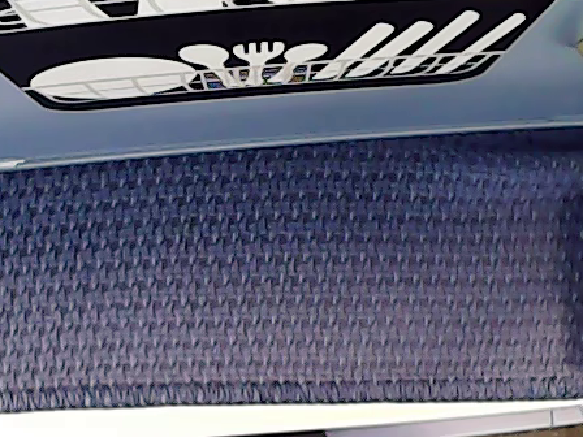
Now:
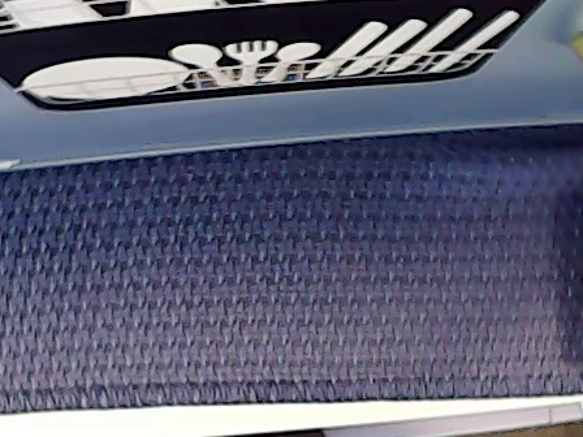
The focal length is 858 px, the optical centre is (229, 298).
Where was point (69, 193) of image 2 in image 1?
[75, 192]
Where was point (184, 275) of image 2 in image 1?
[188, 275]
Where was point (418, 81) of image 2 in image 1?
[424, 82]
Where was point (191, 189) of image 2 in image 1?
[197, 189]
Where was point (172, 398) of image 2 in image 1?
[176, 398]
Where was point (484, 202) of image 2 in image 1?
[489, 204]
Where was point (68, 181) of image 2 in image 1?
[73, 180]
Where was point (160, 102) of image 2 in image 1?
[167, 102]
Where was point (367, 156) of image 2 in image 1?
[373, 158]
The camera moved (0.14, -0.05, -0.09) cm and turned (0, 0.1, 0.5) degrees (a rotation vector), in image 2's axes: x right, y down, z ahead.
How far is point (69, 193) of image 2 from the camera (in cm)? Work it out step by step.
Same point in image 1: (75, 192)
Lens distortion: small
With the camera's turn undone = (75, 192) rotated by (0, -0.1, -0.5) degrees = (73, 193)
Disparity in x = 73 − 69 = 4 px, too small to triangulate
Depth ≈ 31.6 cm
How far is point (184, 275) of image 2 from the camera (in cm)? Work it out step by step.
Same point in image 1: (188, 275)
Lens distortion: small
With the camera's turn undone = (188, 275) rotated by (0, -0.1, -0.5) degrees = (186, 275)
Disparity in x = 186 − 184 = 2 px, too small to triangulate
Depth ≈ 31.6 cm
